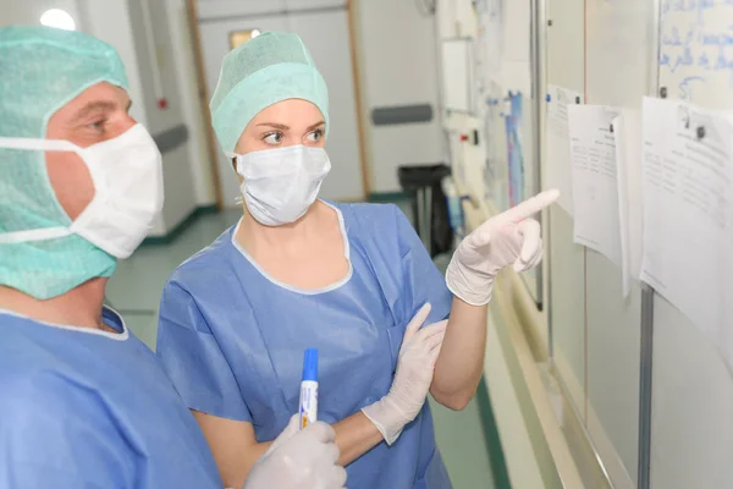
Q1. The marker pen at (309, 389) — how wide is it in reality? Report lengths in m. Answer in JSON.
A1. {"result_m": 0.02}

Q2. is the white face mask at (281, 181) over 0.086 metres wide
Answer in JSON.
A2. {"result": true}

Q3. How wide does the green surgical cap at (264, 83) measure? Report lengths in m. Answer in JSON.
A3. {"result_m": 0.19}

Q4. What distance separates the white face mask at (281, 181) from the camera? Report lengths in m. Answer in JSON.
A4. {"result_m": 1.41}

